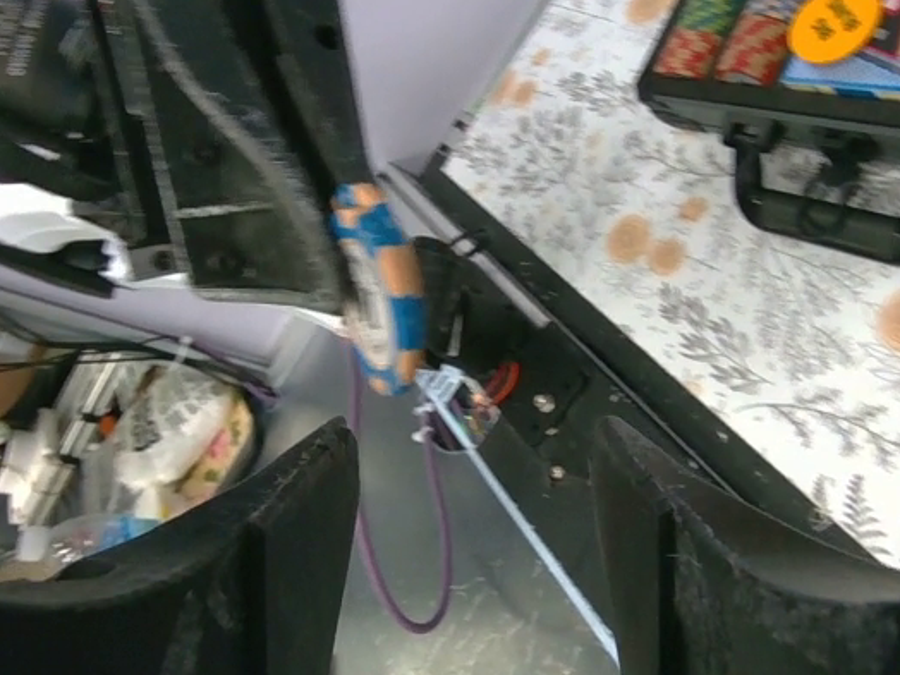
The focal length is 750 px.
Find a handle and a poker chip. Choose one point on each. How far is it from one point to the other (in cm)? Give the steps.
Handle: pixel (816, 218), depth ≈ 44.6 cm
Poker chip: pixel (387, 310), depth ≈ 14.2 cm
Difference across the image ≈ 23.2 cm
Depth difference = 44.6 − 14.2 = 30.4 cm
Straight-line distance = √(difference across the image² + depth difference²) = √(23.2² + 30.4²) = 38.2 cm
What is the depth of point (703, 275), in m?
0.514
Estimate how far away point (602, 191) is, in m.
0.603
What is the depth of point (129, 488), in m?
0.908
